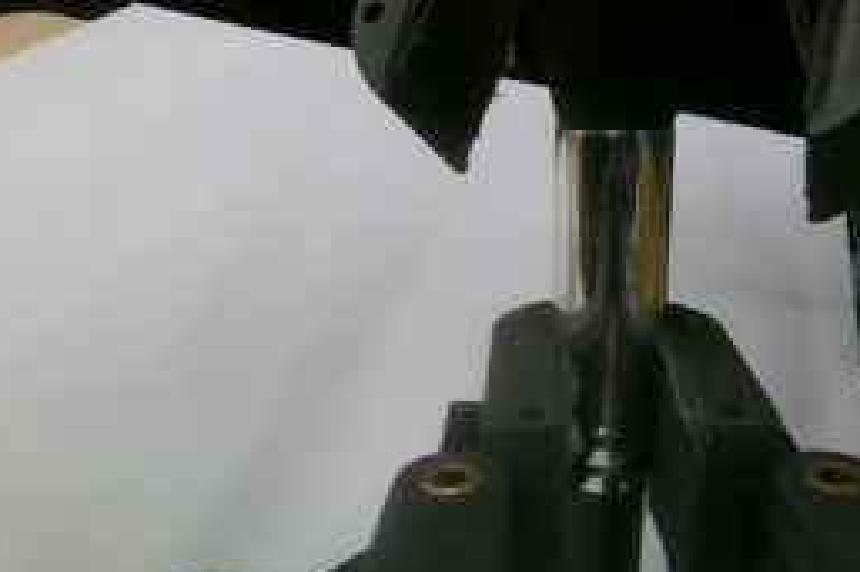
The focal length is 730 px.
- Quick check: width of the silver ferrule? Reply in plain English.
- My estimate is 1.2 cm.
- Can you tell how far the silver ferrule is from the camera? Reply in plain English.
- I'd say 8.1 cm.
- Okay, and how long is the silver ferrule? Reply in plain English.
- Somewhere around 4.3 cm.
